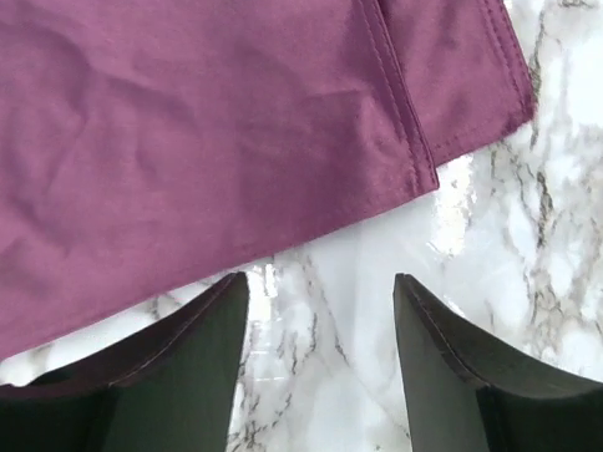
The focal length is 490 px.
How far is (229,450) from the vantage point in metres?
0.22

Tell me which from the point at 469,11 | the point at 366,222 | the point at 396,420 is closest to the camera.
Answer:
the point at 469,11

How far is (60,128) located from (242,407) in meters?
0.14

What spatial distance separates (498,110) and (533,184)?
34mm

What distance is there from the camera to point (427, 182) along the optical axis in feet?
0.56

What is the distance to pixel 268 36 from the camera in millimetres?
171

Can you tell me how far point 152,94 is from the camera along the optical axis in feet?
0.59

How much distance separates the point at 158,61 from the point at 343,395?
0.15 meters

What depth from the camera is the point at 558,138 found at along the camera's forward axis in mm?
178

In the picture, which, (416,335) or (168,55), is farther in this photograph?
(168,55)

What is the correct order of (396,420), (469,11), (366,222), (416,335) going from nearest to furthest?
1. (416,335)
2. (469,11)
3. (366,222)
4. (396,420)

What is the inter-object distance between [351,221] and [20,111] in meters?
0.13

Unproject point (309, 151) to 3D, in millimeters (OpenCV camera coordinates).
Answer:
(3, -27, 180)

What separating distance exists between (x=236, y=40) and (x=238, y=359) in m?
0.11

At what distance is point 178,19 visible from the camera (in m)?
0.17

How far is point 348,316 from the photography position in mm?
202

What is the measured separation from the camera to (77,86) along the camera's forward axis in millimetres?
182

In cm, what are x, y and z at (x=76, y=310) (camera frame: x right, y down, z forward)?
(-9.2, 3.5, 20.7)

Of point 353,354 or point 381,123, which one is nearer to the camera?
point 381,123

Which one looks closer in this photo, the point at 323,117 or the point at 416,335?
the point at 416,335

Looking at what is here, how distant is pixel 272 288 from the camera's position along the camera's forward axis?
20.0cm

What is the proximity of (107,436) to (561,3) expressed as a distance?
18.8 centimetres

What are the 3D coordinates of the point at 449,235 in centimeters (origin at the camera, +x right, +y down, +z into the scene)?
(5.9, 0.4, 19.0)
